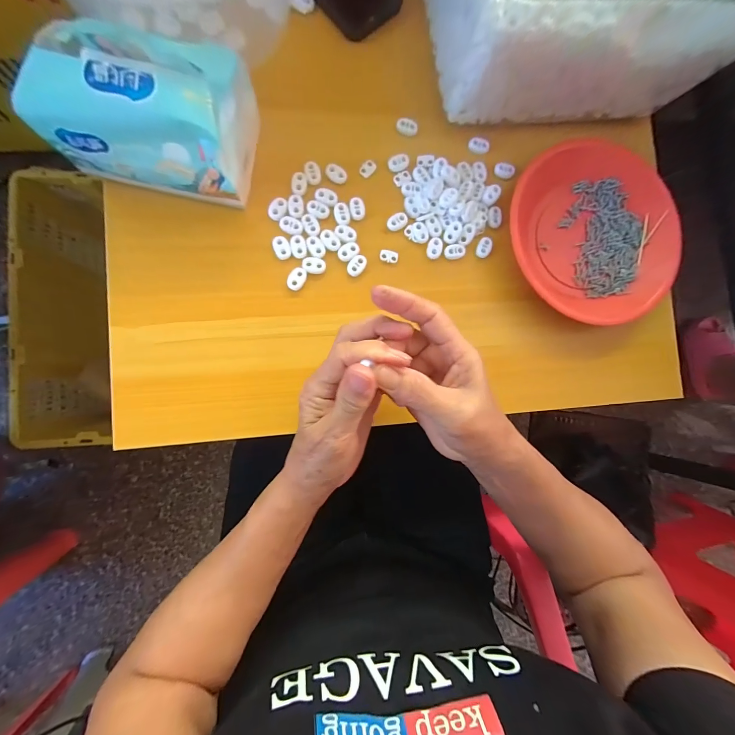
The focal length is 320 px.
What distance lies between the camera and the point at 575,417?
0.545 m

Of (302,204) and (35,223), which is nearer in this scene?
(302,204)

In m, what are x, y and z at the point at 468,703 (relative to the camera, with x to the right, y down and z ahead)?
(0.063, 0.210, 0.197)

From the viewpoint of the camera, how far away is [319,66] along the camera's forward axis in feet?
1.102

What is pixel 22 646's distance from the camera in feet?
2.333

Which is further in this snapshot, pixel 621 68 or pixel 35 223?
pixel 35 223

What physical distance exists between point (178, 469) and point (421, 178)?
815 mm

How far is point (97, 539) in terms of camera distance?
73.9 cm

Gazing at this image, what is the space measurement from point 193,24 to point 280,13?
0.282 ft

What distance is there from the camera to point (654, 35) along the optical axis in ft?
0.850

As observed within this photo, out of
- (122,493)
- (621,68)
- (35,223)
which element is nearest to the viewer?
(621,68)

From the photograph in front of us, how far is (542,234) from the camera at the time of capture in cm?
34.9

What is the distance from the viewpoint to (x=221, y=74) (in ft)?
0.776

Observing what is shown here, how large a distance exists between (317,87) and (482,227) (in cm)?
23.3

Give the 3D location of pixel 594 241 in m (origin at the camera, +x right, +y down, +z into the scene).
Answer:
(0.255, -0.142, 0.355)

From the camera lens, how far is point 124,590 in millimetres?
740

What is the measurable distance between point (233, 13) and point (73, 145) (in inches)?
8.29

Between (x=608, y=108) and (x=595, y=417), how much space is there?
17.16 inches

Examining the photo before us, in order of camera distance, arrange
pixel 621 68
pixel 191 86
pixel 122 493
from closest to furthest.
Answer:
pixel 191 86
pixel 621 68
pixel 122 493

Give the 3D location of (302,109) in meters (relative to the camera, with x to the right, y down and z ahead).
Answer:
(-0.070, -0.275, 0.337)

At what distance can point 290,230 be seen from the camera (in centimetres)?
30.9

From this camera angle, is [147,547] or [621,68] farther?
[147,547]

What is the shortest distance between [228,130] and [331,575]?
1.557 feet
